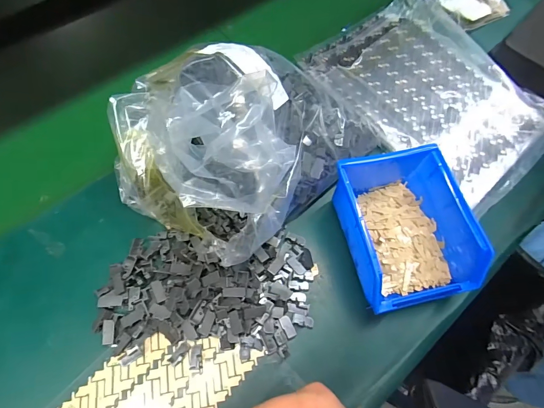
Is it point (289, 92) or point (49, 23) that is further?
point (49, 23)

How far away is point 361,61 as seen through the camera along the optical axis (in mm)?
455

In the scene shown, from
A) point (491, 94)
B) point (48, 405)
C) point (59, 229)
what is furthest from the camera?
point (491, 94)

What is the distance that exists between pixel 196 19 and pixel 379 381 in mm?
689

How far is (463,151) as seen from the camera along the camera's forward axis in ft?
1.32

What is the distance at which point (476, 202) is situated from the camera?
1.230 feet

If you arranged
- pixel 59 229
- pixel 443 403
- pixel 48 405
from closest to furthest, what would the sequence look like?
pixel 443 403 < pixel 48 405 < pixel 59 229

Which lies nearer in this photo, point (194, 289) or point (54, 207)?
point (194, 289)

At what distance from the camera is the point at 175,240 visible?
33.7 centimetres

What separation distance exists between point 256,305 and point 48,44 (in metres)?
0.54

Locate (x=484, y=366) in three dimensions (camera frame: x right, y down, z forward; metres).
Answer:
(0.291, 0.223, 0.452)

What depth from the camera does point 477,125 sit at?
416 mm

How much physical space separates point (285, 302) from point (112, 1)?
568 mm

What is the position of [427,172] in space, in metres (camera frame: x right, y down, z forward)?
(0.159, -0.032, 0.342)

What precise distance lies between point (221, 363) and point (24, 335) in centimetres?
18.2

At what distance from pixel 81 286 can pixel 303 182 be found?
9.48 inches

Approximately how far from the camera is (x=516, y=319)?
486 millimetres

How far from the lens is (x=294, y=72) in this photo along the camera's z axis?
1.270 feet

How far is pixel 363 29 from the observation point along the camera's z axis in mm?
491

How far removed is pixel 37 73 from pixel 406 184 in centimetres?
58.6

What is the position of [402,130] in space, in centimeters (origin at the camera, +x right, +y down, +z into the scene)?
(16.0, -9.0, 41.0)

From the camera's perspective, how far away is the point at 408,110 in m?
0.42

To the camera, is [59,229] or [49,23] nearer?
[59,229]
